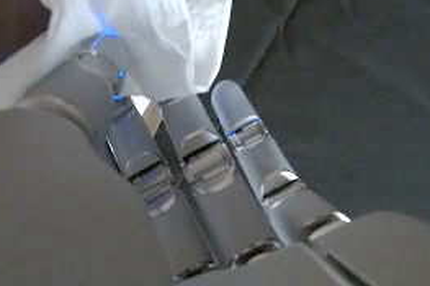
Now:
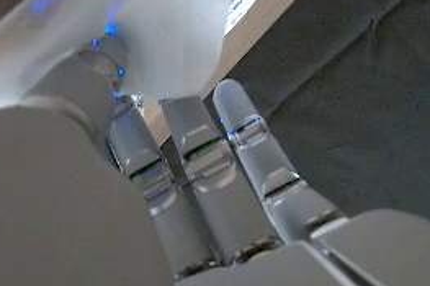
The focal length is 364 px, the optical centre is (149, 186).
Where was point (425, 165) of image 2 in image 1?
[367, 135]
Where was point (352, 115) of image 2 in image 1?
[290, 110]
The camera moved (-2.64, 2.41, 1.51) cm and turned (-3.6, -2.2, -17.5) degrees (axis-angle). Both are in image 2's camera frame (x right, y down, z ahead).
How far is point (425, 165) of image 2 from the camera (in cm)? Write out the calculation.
Same point in image 1: (367, 135)
Lens distortion: small, but non-square pixels can throw off triangulation
Depth by eye ≈ 43.2 cm
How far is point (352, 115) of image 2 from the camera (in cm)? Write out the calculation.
Same point in image 1: (290, 110)
Lens distortion: small, but non-square pixels can throw off triangulation
Depth by eye ≈ 46.7 cm
